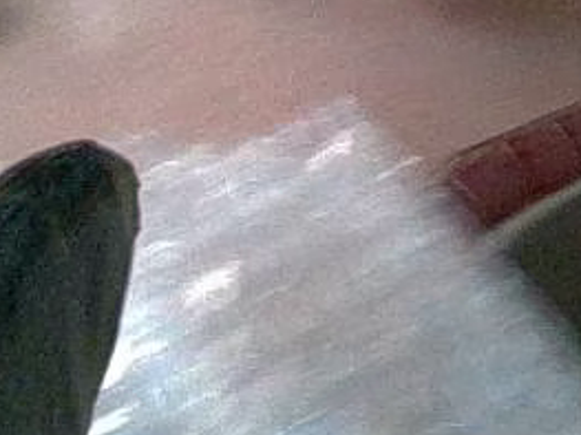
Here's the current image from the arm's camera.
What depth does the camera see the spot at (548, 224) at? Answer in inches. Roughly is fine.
Looking through the camera, the spot at (548, 224) is about 9 in away.
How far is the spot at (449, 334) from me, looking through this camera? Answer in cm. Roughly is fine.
The spot at (449, 334) appears at a camera distance of 14 cm.
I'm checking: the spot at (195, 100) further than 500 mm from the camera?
no
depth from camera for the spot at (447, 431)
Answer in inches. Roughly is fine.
The z-distance from the camera to the spot at (447, 431) is 5 in.
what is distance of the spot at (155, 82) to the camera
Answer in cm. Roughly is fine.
The camera sees the spot at (155, 82) at a depth of 23 cm.
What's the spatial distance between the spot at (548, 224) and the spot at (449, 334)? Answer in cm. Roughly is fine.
The spot at (548, 224) and the spot at (449, 334) sit about 11 cm from each other.
